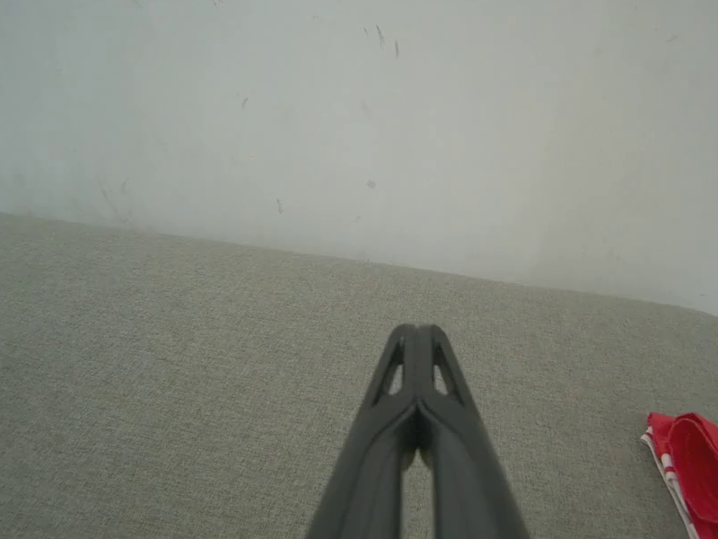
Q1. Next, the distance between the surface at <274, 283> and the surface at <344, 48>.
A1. 26.2 cm.

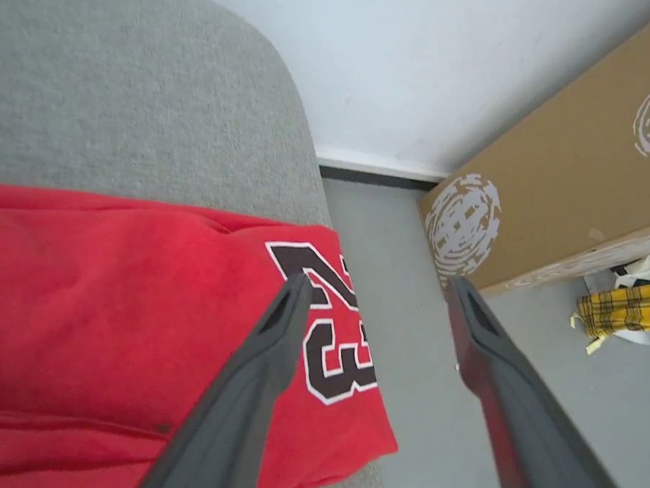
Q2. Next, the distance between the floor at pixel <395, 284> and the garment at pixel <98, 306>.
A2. 62.3 cm.

